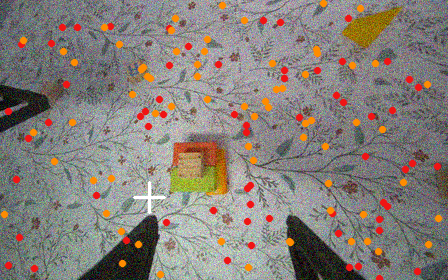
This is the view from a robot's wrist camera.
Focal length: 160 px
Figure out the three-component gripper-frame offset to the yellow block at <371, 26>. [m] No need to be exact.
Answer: Right: 0.20 metres / up: 0.12 metres / forward: 0.19 metres
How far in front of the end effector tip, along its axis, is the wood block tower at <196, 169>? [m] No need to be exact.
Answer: 0.09 metres
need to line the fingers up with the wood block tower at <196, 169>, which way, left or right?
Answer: Left
